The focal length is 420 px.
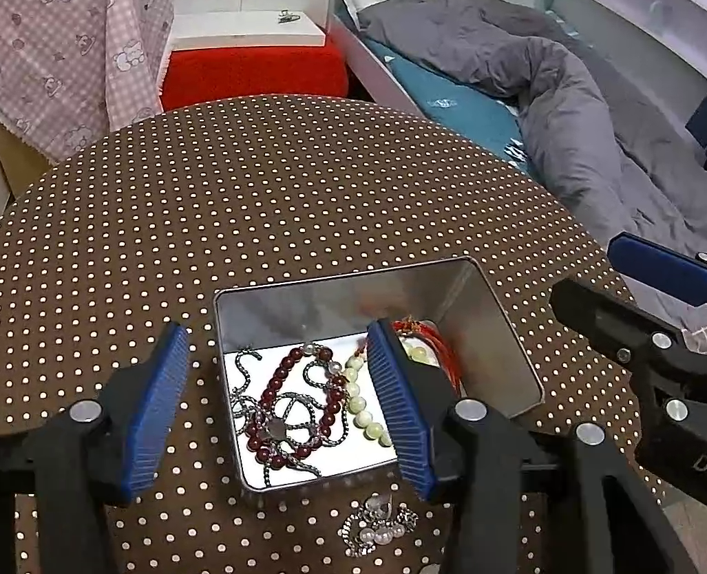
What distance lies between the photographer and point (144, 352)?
0.225m

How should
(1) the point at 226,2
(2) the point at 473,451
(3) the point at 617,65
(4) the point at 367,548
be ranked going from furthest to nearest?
(3) the point at 617,65
(1) the point at 226,2
(4) the point at 367,548
(2) the point at 473,451

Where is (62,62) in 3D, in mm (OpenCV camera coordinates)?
(-656, -504, 703)

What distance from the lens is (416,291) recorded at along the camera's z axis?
239 mm

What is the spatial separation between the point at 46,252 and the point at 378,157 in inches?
11.63

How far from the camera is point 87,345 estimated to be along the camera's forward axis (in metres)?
0.216

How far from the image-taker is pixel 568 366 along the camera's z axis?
0.930ft

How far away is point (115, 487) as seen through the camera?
0.060 meters

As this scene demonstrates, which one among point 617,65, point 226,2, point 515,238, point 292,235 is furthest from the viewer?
point 617,65

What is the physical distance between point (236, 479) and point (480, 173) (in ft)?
1.138

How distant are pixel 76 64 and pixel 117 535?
0.987m

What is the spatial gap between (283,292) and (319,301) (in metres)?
0.023

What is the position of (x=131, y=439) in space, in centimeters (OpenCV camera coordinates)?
(-4.1, 3.1, 7.0)

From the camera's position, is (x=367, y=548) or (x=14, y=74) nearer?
(x=367, y=548)

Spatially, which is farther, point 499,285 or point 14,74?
point 14,74

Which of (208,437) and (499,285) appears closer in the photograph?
(208,437)

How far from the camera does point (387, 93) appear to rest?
1.234 m

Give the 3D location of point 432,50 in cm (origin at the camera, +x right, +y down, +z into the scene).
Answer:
(27.9, -72.9, 118.6)

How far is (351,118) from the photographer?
0.406 metres

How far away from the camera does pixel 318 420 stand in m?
0.226

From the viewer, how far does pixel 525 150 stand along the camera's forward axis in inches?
40.00

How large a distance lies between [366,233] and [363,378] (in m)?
0.121

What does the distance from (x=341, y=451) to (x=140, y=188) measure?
0.807ft
